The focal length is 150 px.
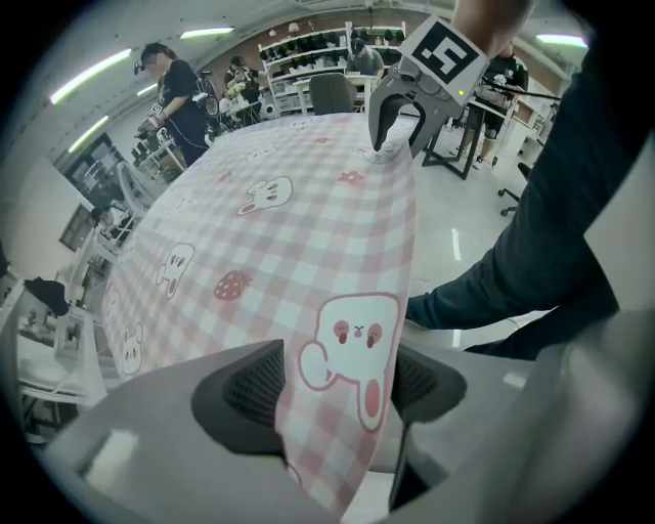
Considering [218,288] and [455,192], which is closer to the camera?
[218,288]

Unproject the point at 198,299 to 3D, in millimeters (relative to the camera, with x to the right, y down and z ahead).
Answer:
(-145, 41, 137)

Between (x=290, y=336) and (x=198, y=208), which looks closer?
(x=290, y=336)

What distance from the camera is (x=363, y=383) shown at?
0.088 metres

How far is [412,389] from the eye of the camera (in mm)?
75

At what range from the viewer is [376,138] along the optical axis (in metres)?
0.193

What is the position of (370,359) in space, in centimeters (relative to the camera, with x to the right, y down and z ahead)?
(2.9, 6.8, 9.6)

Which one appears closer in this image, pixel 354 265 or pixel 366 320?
pixel 366 320

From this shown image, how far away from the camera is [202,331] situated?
0.120 m

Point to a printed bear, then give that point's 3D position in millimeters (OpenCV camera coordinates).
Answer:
(348,353), at (14, 65, 100)

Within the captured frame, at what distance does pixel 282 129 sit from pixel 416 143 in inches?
14.80

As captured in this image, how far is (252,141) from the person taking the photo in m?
0.342

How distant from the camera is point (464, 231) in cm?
86.8

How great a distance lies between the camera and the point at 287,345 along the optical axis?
11.0 centimetres

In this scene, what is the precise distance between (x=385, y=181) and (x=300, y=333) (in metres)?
0.204

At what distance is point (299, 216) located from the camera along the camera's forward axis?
6.83 inches

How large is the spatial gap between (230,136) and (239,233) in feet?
1.835

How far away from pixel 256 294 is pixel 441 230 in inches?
45.23
